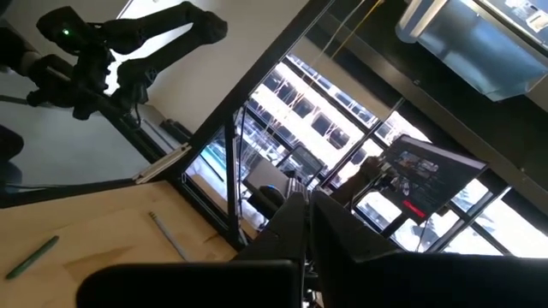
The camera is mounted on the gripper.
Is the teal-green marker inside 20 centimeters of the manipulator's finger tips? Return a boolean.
false

